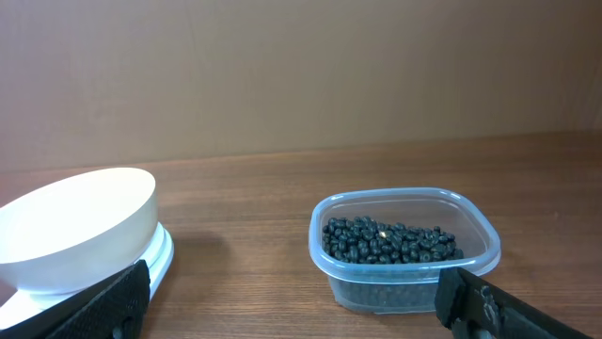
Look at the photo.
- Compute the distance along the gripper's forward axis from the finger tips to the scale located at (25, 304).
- About 15.1 cm.
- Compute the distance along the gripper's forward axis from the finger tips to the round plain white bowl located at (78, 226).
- About 23.3 cm.
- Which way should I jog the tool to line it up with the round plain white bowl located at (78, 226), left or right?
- Left.
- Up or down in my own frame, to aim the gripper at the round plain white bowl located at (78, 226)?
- Down.
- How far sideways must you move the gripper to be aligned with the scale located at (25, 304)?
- 28.0 cm left.
